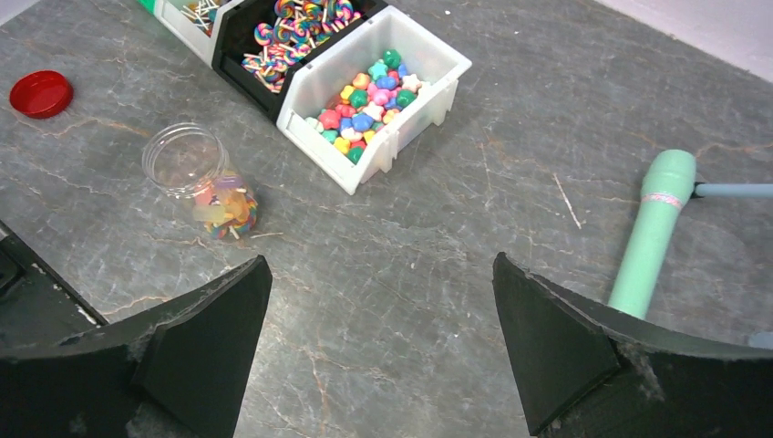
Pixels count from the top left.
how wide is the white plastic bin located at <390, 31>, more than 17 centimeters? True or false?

false

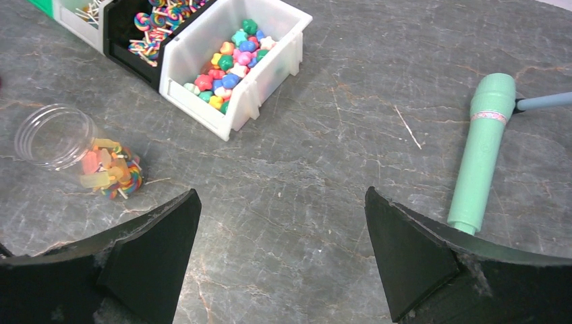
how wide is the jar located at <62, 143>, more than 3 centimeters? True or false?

true

